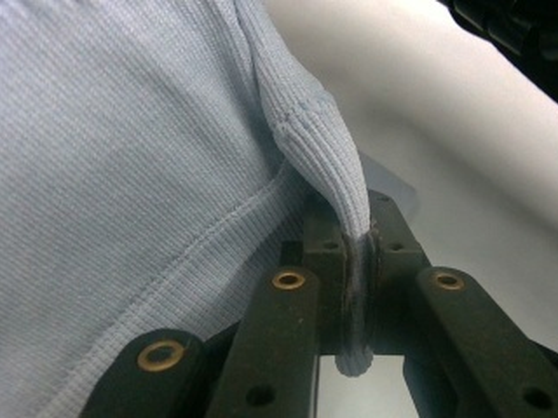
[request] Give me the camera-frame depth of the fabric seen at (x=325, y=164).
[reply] About 0.095 m
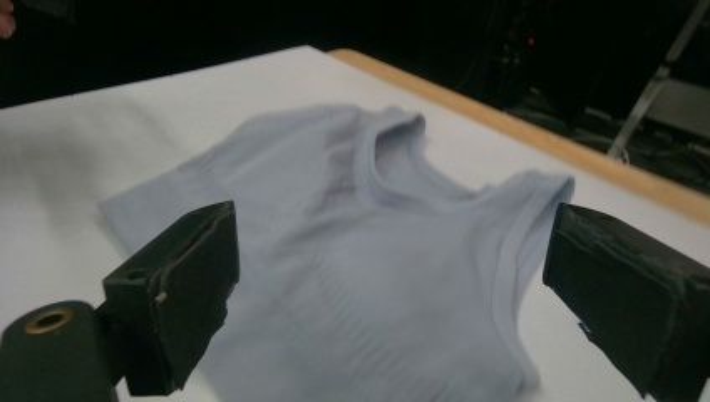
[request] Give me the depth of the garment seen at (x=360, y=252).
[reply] About 0.261 m
